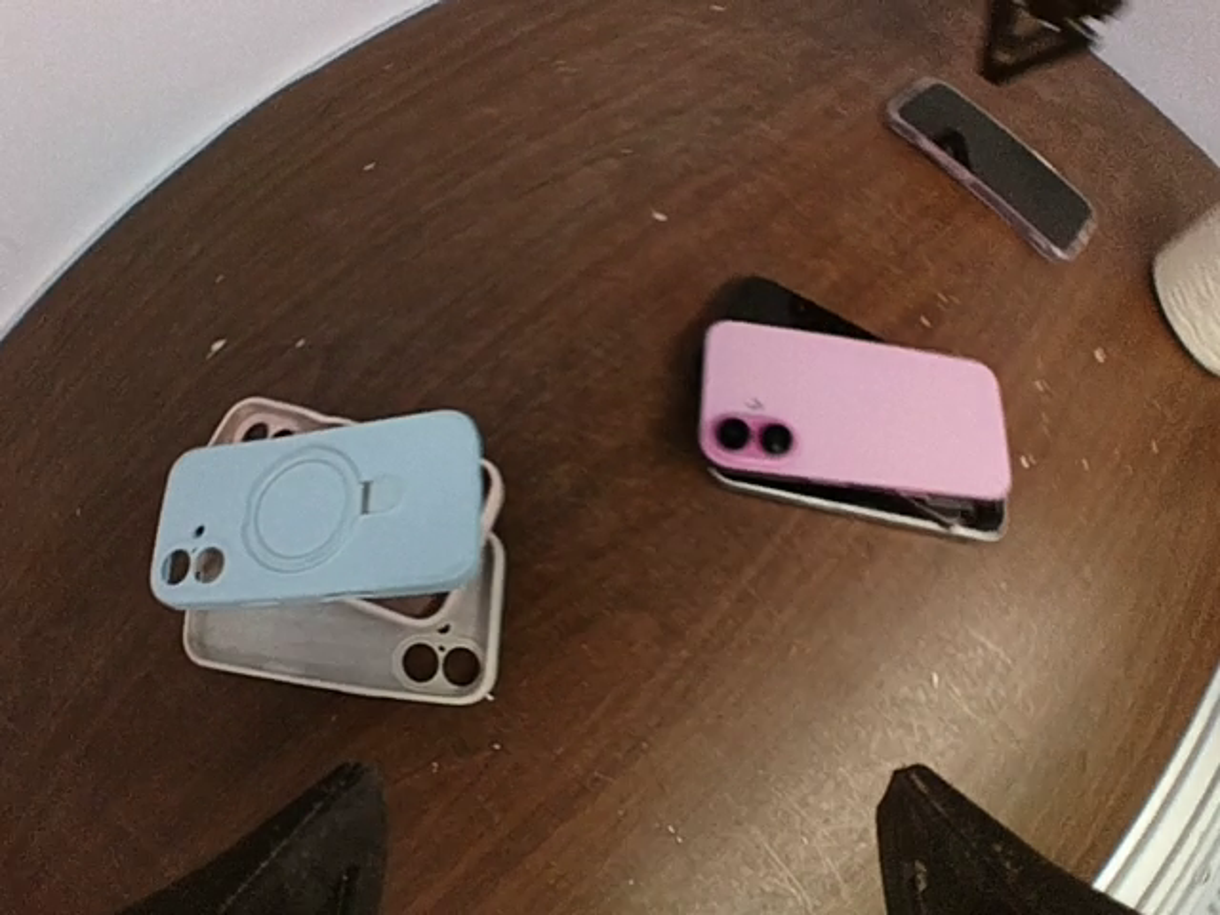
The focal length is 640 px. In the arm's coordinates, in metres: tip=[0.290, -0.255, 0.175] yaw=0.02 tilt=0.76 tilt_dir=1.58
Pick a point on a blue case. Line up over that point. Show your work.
Blue case: pixel (315, 504)
Where the gripper would land: (631, 740)
Error right in the image ≈ -0.127 m
Error up in the image ≈ 0.088 m
Image right, in the arm's axes = (cos(yaw), sin(yaw)) = (cos(0.02), sin(0.02)) = (1.000, 0.020)
Image up, in the arm's axes = (-sin(yaw), cos(yaw)) = (-0.020, 1.000)
Move = error right × image right + error up × image up = -0.127 × (1.000, 0.020) + 0.088 × (-0.020, 1.000) = (-0.129, 0.085) m
Goal = tip + move = (0.290, -0.255) + (-0.129, 0.085) = (0.161, -0.170) m
Distance to move = √((-0.129)² + 0.085²) = 0.154 m
Lined up already (within 0.02 m)? 0.154 ≥ 0.02, so no
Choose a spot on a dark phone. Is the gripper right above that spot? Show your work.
Dark phone: pixel (782, 307)
Where the gripper would land: (631, 740)
Error right in the image ≈ 0.071 m
Error up in the image ≈ 0.194 m
Image right, in the arm's axes = (cos(yaw), sin(yaw)) = (cos(0.02), sin(0.02)) = (1.000, 0.020)
Image up, in the arm's axes = (-sin(yaw), cos(yaw)) = (-0.020, 1.000)
Move = error right × image right + error up × image up = 0.071 × (1.000, 0.020) + 0.194 × (-0.020, 1.000) = (0.067, 0.195) m
Goal = tip + move = (0.290, -0.255) + (0.067, 0.195) = (0.357, -0.060) m
Distance to move = √(0.067² + 0.195²) = 0.206 m
Lined up (within 0.02 m)? 0.206 ≥ 0.02, so no
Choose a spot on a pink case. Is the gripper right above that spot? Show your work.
Pink case: pixel (849, 408)
Where the gripper would land: (631, 740)
Error right in the image ≈ 0.093 m
Error up in the image ≈ 0.135 m
Image right, in the arm's axes = (cos(yaw), sin(yaw)) = (cos(0.02), sin(0.02)) = (1.000, 0.020)
Image up, in the arm's axes = (-sin(yaw), cos(yaw)) = (-0.020, 1.000)
Move = error right × image right + error up × image up = 0.093 × (1.000, 0.020) + 0.135 × (-0.020, 1.000) = (0.090, 0.137) m
Goal = tip + move = (0.290, -0.255) + (0.090, 0.137) = (0.380, -0.118) m
Distance to move = √(0.090² + 0.137²) = 0.164 m
Lined up (within 0.02 m)? 0.164 ≥ 0.02, so no
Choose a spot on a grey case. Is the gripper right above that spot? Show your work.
Grey case: pixel (345, 650)
Where the gripper would land: (631, 740)
Error right in the image ≈ -0.122 m
Error up in the image ≈ 0.031 m
Image right, in the arm's axes = (cos(yaw), sin(yaw)) = (cos(0.02), sin(0.02)) = (1.000, 0.020)
Image up, in the arm's axes = (-sin(yaw), cos(yaw)) = (-0.020, 1.000)
Move = error right × image right + error up × image up = -0.122 × (1.000, 0.020) + 0.031 × (-0.020, 1.000) = (-0.123, 0.029) m
Goal = tip + move = (0.290, -0.255) + (-0.123, 0.029) = (0.167, -0.226) m
Distance to move = √((-0.123)² + 0.029²) = 0.126 m
Lined up (within 0.02 m)? 0.126 ≥ 0.02, so no
